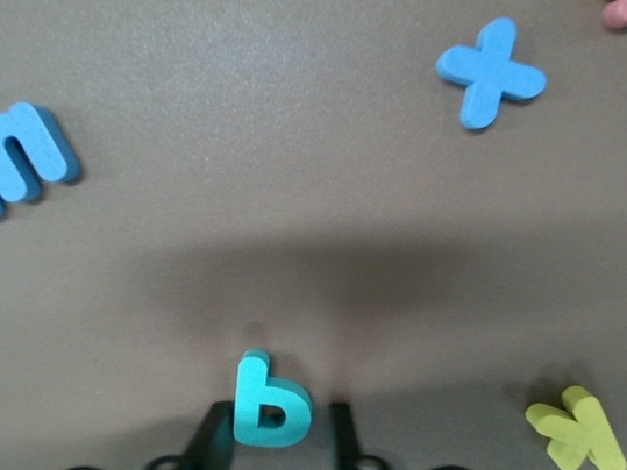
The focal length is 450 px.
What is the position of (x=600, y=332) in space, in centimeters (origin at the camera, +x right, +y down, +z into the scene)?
(9.6, 3.2, 14.9)

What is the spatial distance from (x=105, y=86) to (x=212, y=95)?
32 mm

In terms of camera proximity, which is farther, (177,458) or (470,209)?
(470,209)

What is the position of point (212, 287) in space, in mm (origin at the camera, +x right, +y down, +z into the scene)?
(-33, 17, 145)

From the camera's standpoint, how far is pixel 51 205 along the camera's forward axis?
140 mm

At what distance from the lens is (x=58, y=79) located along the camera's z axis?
0.135 metres

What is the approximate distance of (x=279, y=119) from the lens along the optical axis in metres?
0.138

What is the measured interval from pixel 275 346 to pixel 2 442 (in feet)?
0.334

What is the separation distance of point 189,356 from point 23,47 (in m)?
0.107

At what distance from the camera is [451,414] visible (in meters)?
0.153

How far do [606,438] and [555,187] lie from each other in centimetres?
8.2

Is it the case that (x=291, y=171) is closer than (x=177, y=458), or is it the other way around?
(x=177, y=458)

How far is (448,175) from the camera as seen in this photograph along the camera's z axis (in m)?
0.141

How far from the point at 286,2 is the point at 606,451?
17.3 cm

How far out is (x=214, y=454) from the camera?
13.4cm

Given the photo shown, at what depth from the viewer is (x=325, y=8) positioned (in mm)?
134

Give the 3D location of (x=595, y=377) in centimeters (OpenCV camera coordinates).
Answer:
(9.6, 4.9, 15.2)

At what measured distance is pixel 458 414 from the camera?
0.501 feet

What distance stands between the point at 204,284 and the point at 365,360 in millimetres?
59

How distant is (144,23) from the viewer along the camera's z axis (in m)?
0.133

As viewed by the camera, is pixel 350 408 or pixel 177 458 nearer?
pixel 177 458
